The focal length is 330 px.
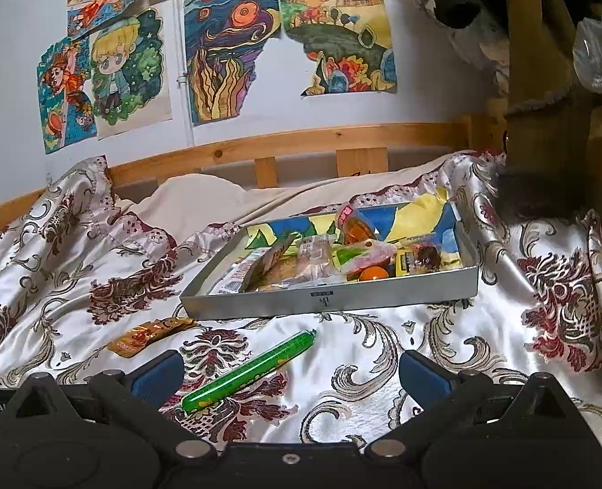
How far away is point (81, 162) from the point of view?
0.697m

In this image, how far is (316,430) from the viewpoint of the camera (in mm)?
216

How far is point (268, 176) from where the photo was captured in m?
0.776

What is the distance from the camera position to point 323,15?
694 mm

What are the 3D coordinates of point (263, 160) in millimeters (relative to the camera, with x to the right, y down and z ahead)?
(-86, -198, 765)

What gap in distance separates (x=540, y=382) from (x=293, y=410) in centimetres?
21.1

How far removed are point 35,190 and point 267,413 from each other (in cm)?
116.4

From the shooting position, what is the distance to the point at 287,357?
29.6 centimetres

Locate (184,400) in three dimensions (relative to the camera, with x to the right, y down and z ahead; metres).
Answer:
(-0.102, 0.135, 0.256)

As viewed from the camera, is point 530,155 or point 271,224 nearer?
point 530,155

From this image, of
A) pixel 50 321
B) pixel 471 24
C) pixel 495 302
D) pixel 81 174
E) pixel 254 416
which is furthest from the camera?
pixel 81 174

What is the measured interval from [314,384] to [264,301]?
4.90 inches

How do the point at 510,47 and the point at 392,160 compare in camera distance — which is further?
the point at 392,160

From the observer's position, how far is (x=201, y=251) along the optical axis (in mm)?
589

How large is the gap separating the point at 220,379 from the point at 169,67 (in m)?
0.818

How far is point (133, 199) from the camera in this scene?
0.812 metres

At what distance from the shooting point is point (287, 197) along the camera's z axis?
685mm

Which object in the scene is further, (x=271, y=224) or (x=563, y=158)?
(x=271, y=224)

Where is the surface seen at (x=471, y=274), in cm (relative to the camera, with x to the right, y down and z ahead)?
(17.3, 2.7, 30.6)

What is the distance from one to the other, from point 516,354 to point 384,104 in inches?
27.00

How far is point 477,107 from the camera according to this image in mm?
726

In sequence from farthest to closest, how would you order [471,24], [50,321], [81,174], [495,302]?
[81,174], [471,24], [50,321], [495,302]

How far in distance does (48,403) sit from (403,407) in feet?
0.754
